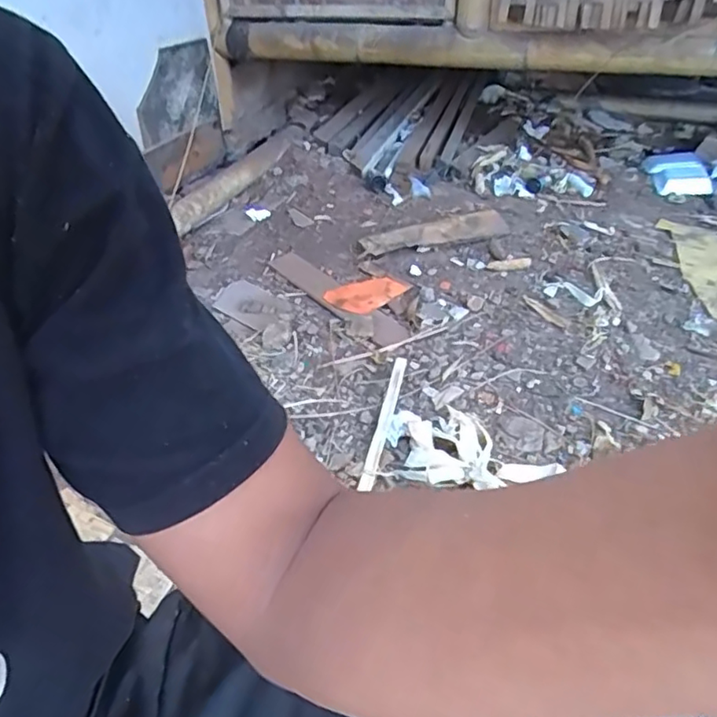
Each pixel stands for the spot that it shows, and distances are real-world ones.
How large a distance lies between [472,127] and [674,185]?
2.634 feet

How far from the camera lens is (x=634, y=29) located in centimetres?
151.1

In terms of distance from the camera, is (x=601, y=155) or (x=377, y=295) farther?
(x=601, y=155)

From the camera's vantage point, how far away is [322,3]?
1743 mm

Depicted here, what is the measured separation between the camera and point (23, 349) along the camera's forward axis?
210 millimetres

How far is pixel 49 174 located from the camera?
20.2 centimetres

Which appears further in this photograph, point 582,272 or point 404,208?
point 404,208

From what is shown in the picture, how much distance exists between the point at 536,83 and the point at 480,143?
1.816ft

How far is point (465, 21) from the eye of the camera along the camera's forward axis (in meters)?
1.640

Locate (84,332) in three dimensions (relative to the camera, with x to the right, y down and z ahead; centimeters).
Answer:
(-9.6, -0.9, 21.1)

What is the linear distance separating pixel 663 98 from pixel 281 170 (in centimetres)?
152.1

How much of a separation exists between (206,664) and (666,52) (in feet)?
5.547

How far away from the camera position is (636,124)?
222.4 centimetres

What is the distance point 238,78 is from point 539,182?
1052 mm

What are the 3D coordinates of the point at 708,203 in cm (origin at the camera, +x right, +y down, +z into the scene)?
(108.5, -48.1, 186.0)

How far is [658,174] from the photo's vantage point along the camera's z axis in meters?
2.011

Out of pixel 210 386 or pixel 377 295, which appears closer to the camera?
pixel 210 386

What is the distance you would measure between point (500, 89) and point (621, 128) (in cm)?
48.8

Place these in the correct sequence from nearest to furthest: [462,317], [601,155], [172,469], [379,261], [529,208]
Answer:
[172,469] → [462,317] → [379,261] → [529,208] → [601,155]

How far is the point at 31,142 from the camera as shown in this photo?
200 millimetres

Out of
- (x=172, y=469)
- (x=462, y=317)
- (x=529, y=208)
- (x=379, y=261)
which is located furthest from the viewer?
(x=529, y=208)

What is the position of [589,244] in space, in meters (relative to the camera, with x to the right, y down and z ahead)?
(0.651, -0.323, 1.695)

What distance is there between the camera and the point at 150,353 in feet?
0.718
